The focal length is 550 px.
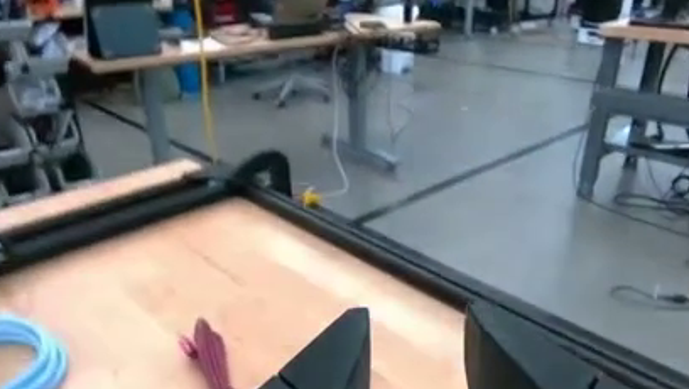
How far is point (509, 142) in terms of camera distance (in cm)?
350.7

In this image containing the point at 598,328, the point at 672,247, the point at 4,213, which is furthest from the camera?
the point at 672,247

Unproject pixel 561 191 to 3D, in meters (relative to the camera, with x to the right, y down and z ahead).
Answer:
(1.128, -0.011, 2.795)

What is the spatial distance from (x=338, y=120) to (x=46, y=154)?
1.836 metres

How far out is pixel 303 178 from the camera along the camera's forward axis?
3091 mm

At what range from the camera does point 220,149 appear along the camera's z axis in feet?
11.723

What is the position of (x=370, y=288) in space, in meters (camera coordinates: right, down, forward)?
(0.026, 0.093, 0.534)

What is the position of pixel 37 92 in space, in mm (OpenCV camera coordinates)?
(-1097, -363, 2005)

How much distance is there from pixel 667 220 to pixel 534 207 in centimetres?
59.6

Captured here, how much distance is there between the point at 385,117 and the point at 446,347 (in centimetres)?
364.4

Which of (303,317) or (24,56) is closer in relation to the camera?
(303,317)

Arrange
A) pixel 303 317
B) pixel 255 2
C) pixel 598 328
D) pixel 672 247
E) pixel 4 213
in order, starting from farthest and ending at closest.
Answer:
pixel 255 2, pixel 672 247, pixel 598 328, pixel 4 213, pixel 303 317

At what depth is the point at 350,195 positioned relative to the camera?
2.852 m

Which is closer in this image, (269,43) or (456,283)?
(456,283)

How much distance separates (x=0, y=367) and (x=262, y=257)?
25.7 cm

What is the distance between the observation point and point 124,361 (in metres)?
0.445

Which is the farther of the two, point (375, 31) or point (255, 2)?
point (255, 2)

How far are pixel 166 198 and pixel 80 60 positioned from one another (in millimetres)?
1648

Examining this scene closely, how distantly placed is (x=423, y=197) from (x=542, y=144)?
113.8cm

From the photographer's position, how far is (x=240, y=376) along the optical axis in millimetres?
426

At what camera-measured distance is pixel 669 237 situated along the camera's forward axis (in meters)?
2.306

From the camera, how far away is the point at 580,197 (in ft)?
8.919

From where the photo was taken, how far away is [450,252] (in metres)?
2.267
